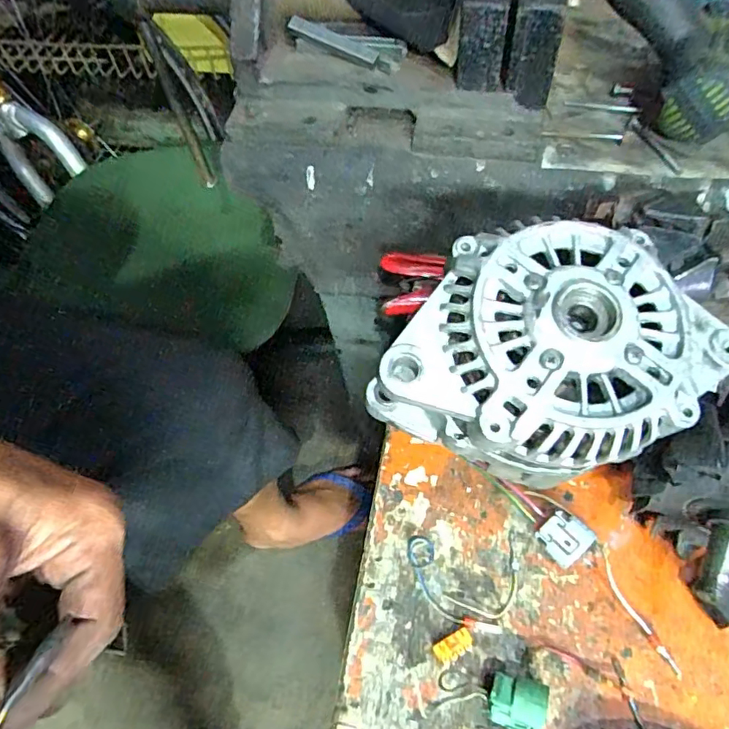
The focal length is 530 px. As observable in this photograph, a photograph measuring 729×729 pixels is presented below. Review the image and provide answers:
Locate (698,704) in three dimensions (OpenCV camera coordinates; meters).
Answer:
(0.181, 0.185, 0.275)

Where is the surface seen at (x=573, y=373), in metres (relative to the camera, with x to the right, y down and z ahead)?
(0.101, 0.005, 0.253)

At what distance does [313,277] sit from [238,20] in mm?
219

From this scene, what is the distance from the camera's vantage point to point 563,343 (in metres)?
0.253

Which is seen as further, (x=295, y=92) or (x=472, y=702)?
(x=295, y=92)

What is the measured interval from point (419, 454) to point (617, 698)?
0.179m

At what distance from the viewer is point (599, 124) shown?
0.433m

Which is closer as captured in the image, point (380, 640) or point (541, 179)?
point (380, 640)

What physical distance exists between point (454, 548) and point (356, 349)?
1.123ft

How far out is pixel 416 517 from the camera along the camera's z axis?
1.125 feet

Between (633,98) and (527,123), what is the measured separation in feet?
0.342

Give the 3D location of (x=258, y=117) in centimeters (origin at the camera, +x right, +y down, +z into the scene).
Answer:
(-8.7, -20.2, 44.7)

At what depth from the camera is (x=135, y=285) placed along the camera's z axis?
3.030 feet

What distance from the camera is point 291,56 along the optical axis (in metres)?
0.456

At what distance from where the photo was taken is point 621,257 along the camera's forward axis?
277mm

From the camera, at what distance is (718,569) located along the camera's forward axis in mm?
258

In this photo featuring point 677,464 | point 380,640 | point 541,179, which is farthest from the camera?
point 541,179

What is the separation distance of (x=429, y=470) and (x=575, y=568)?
10.9cm

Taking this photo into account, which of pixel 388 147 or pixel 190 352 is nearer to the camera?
pixel 388 147

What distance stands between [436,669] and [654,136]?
1.318 ft

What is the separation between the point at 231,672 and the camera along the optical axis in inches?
29.09

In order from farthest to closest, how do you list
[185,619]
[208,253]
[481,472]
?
[208,253] > [185,619] > [481,472]

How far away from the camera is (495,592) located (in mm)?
314
